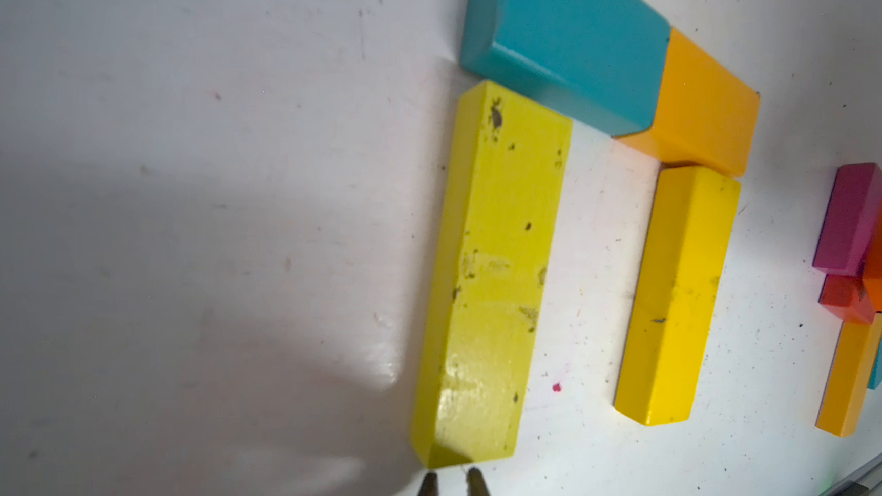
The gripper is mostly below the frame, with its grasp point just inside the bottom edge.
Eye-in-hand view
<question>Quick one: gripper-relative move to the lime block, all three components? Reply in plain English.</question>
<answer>Estimate: 0.4 in right, 2.1 in up and 0.6 in forward.</answer>
